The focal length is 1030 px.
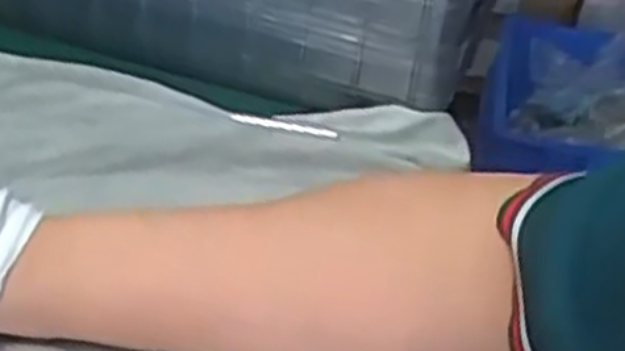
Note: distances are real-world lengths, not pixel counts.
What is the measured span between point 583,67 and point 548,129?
11.8 centimetres

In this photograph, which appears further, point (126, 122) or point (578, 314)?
point (126, 122)

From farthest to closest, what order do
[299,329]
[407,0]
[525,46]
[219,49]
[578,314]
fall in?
[525,46]
[219,49]
[407,0]
[299,329]
[578,314]

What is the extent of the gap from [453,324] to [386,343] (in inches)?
0.97

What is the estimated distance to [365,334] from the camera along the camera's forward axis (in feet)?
1.185

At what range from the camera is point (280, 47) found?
19.48 inches

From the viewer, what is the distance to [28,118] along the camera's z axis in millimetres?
474

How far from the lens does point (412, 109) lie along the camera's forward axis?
49.3 cm

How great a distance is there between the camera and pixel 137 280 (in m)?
0.356

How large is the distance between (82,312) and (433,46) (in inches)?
8.13

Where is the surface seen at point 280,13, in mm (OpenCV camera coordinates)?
(-15, -75, 482)

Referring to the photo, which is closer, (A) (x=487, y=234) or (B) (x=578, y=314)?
(B) (x=578, y=314)

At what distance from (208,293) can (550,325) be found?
115 mm

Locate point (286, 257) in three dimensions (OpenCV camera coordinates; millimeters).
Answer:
(-9, 29, 362)

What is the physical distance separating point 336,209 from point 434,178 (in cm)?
3.8

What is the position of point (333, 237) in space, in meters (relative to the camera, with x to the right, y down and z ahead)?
(0.007, 0.022, 0.366)

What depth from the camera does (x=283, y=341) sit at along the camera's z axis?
1.191 ft

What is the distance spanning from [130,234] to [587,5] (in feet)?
4.213

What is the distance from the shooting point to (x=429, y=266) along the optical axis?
360 millimetres

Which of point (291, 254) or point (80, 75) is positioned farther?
point (80, 75)

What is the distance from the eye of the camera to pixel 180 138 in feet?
1.546

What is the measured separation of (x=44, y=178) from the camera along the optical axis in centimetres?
46.1

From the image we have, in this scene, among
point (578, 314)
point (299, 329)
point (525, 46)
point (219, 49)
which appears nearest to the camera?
point (578, 314)
